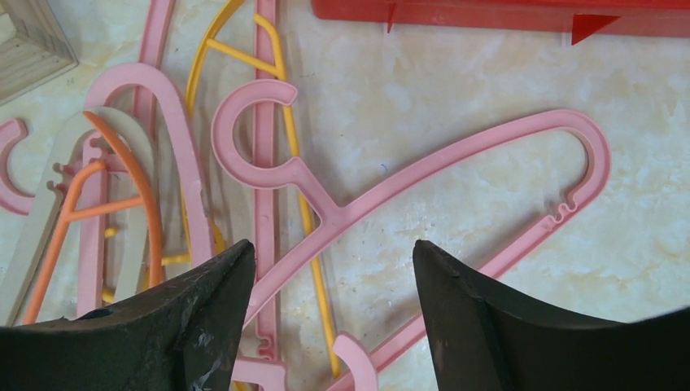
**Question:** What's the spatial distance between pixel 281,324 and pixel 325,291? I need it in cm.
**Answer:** 4.7 cm

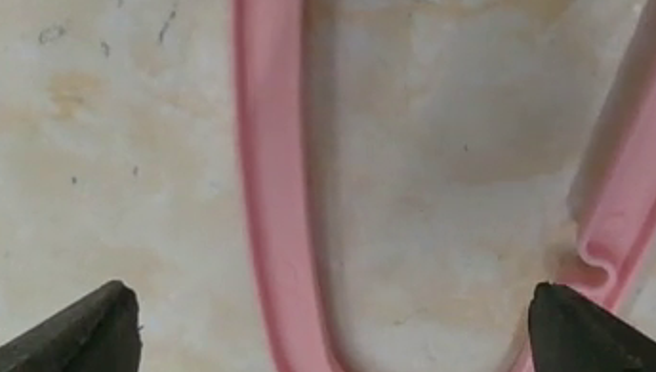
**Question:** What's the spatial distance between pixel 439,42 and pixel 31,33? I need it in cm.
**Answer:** 9.4 cm

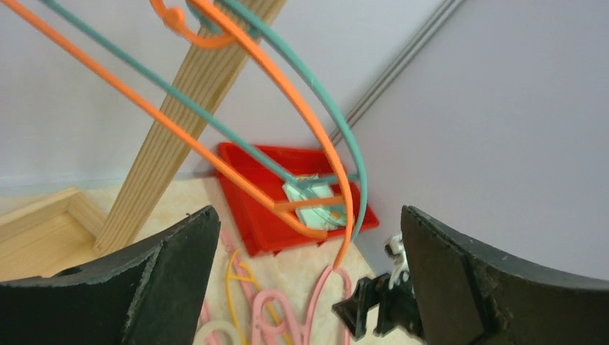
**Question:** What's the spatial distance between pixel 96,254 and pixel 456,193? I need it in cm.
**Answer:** 79.0 cm

